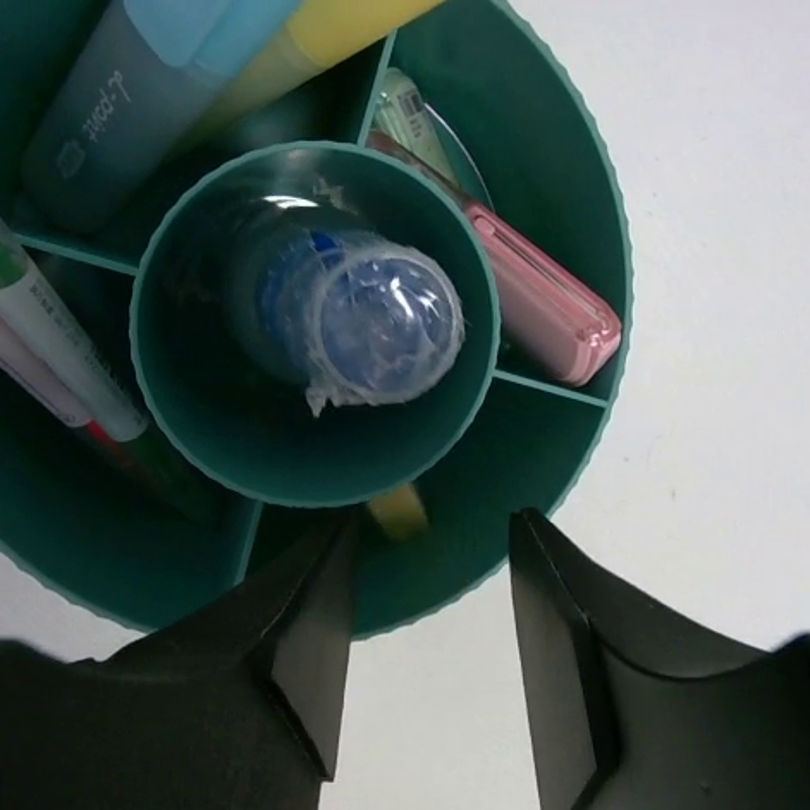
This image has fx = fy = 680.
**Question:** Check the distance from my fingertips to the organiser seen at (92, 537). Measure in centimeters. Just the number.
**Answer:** 7.7

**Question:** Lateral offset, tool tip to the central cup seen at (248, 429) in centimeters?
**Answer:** left by 3.5

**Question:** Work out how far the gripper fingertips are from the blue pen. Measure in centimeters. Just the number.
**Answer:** 10.3

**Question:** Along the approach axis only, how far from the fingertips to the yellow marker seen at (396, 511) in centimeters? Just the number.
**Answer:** 1.9

